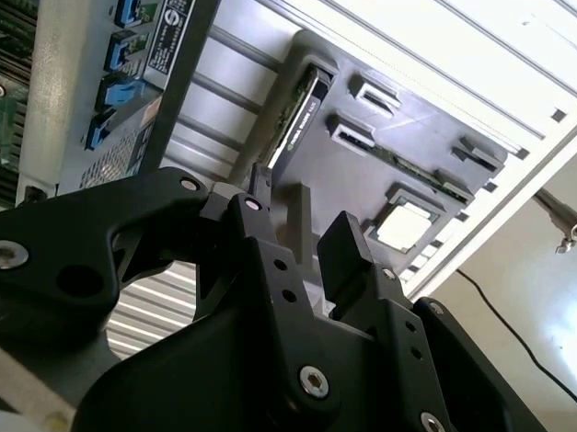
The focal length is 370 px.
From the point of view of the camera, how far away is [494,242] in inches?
57.51

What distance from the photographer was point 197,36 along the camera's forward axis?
0.270 m

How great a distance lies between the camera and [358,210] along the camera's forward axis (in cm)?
36.0

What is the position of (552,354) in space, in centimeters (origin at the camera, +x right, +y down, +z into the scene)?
(136.0, 71.4, 185.8)

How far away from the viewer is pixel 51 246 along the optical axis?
0.066 m

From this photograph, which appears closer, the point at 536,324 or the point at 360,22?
the point at 360,22

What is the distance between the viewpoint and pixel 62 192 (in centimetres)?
17.4

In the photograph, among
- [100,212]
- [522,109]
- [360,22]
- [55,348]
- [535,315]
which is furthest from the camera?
[535,315]

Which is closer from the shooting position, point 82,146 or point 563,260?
point 82,146

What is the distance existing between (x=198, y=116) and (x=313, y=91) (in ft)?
0.425

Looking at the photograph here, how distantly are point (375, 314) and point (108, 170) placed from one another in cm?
20.3

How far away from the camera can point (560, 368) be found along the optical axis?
1917mm

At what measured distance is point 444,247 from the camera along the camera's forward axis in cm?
39.2

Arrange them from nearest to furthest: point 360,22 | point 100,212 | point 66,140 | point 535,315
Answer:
point 100,212
point 66,140
point 360,22
point 535,315

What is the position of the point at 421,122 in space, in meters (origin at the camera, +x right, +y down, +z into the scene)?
(0.115, -0.080, 0.312)

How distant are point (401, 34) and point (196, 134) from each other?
190 mm

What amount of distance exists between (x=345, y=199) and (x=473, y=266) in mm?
1401

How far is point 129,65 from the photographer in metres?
0.251

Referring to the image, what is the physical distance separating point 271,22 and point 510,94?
0.207 meters

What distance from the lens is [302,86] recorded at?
9.74 inches

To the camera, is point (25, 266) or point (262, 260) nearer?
point (25, 266)

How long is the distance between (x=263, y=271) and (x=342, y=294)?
0.184 ft

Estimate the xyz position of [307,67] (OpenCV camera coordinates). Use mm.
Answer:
(14, -105, 257)
